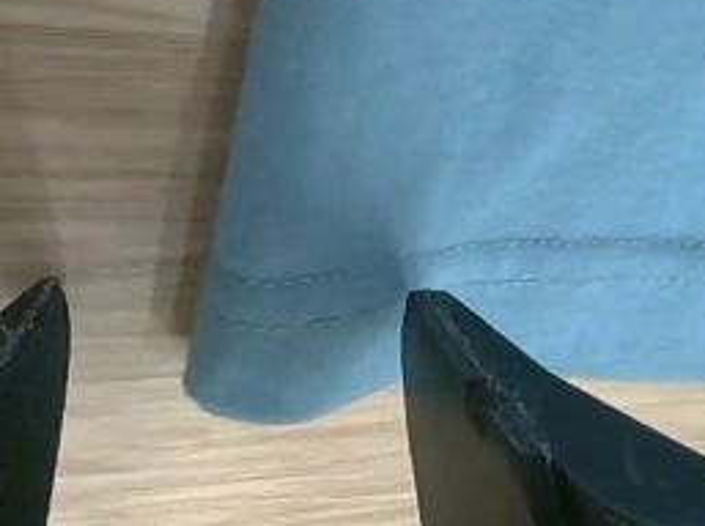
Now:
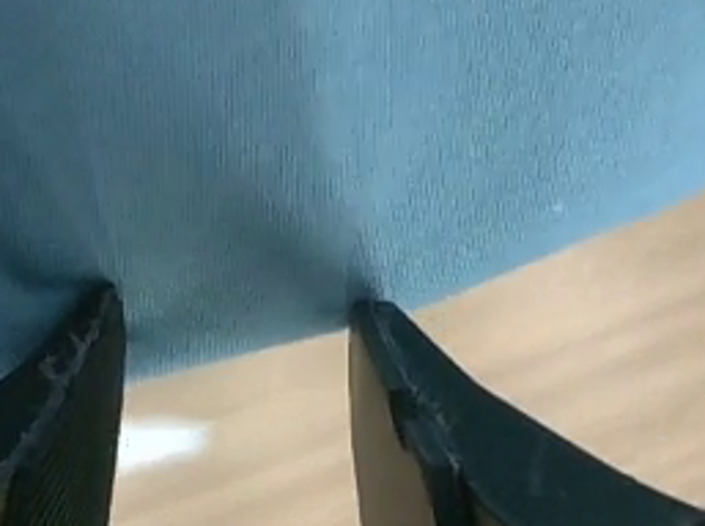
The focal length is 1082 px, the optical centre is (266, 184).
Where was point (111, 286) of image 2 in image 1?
moved
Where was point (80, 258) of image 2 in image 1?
moved
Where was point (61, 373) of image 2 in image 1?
on the gripper
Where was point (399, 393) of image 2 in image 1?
on the gripper
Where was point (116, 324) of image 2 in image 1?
on the gripper
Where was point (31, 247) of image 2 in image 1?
moved
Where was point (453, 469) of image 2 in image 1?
on the gripper
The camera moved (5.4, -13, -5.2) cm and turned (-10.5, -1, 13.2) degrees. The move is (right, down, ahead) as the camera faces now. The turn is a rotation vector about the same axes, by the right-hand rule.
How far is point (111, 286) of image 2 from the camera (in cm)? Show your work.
Match in image 1: it moved, so can't triangulate
Estimated depth ≈ 14.5 cm
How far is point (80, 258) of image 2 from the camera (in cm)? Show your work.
Match in image 1: it moved, so can't triangulate
Estimated depth ≈ 14.3 cm
